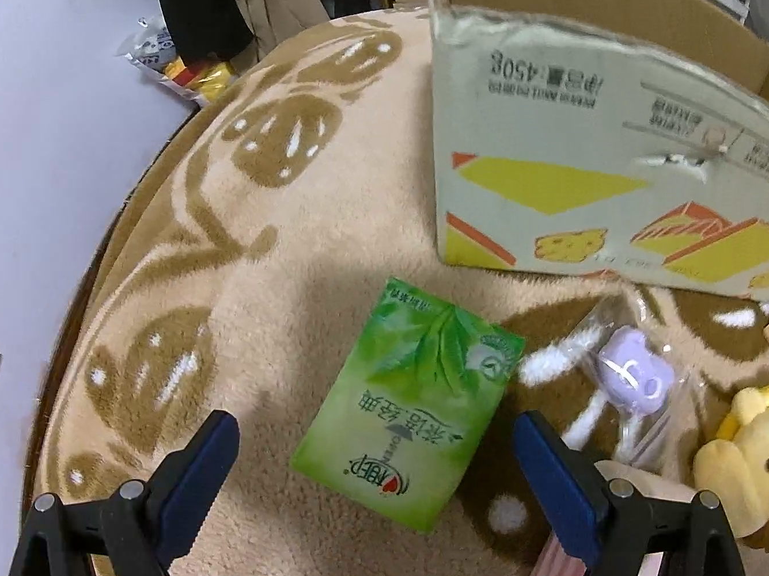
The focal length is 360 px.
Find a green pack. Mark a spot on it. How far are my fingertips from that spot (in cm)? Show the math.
Where the fingertips would meet: pixel (375, 407), depth ≈ 13.1 cm
Green pack: pixel (398, 426), depth ≈ 10.4 cm
Ahead = object depth - fingertip depth = 10.4 - 13.1 = -2.7 cm
Right of the fingertips ≈ 0.7 cm
Down from the fingertips ≈ -0.1 cm
Distance = √(ahead² + right² + down²) = √((-2.7)² + 0.7² + (-0.1)²) = 2.8 cm
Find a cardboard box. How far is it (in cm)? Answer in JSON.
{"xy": [613, 128], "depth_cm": 6.5}
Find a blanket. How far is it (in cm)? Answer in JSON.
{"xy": [254, 250], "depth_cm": 18.2}
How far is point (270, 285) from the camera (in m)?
0.170
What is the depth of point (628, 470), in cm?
9.9
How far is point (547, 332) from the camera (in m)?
0.138
